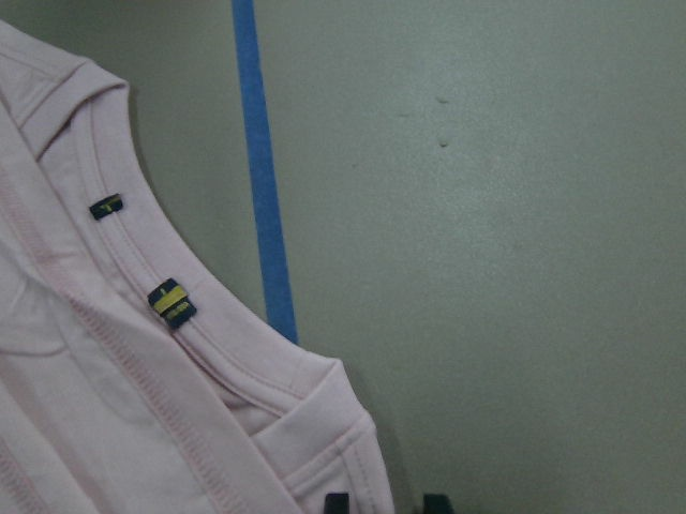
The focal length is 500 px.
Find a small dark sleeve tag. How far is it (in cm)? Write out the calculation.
Location: (169, 302)
Opposite edges: (158, 287), (186, 320)
Span in the image = sqrt((186 - 158)^2 + (320 - 287)^2) = 43 px
Physical span ≈ 1.7 cm
Distance from the camera = focal length * physical span / span in the image = 500 * 1.7 / 43 = 19.8 cm
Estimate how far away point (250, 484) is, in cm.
15.9
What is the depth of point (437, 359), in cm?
17.3
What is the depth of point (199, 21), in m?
0.230
